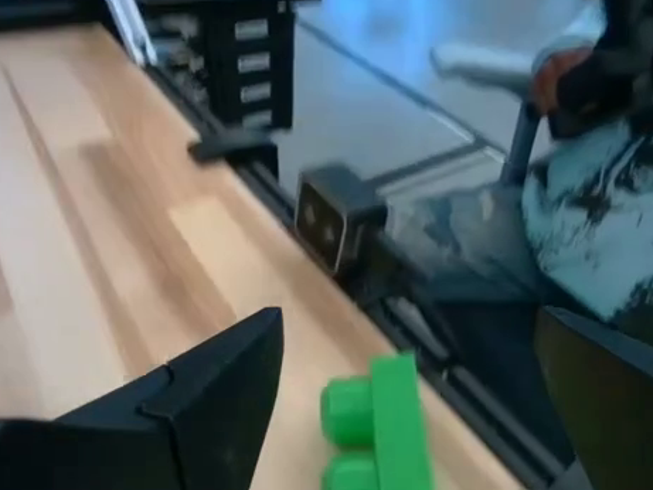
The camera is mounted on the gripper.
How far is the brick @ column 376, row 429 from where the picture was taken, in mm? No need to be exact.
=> 160 mm.
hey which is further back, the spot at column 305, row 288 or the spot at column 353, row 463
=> The spot at column 305, row 288.
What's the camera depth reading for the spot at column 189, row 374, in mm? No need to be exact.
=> 73 mm.
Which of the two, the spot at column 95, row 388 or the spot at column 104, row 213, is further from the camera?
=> The spot at column 104, row 213.
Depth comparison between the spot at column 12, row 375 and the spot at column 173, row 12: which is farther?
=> The spot at column 173, row 12.
